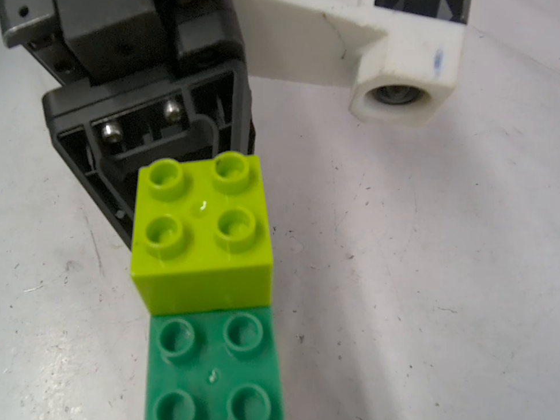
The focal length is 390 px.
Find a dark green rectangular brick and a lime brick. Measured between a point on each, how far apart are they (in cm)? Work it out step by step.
Dark green rectangular brick: pixel (211, 394), depth: about 8.3 cm
Lime brick: pixel (200, 267), depth: about 8.2 cm
Gap in the image plane: about 2.6 cm
Depth gap = 8.3 - 8.2 = 0.1 cm
Distance = sqrt(gap in the image plane^2 + depth gap^2) = sqrt(2.6^2 + 0.1^2) = 2.6 cm
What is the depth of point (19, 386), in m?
0.17
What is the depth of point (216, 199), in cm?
9.1
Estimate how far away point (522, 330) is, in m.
0.18
